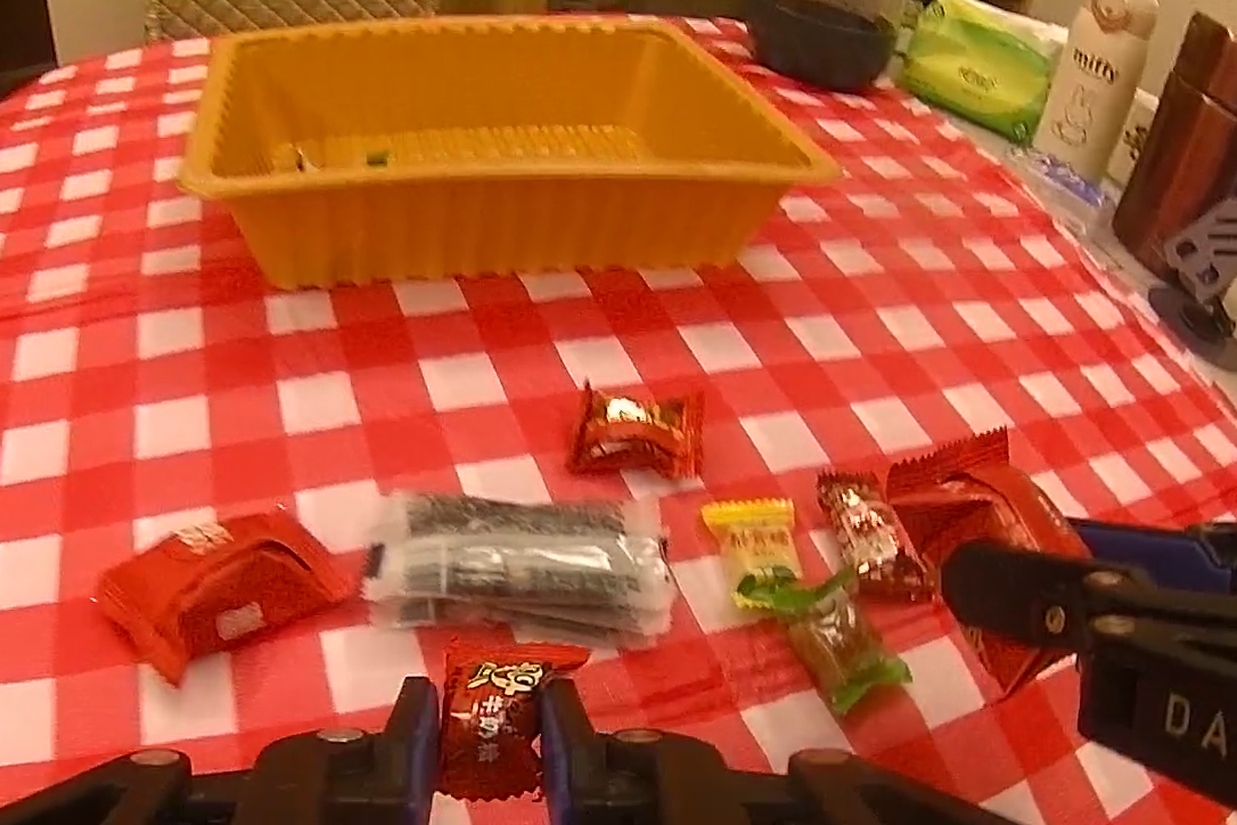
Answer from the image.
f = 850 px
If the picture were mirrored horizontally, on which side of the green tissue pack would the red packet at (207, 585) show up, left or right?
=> right
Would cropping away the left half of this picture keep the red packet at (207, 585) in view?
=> no
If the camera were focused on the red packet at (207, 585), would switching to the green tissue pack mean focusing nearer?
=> no
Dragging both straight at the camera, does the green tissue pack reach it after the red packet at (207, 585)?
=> yes
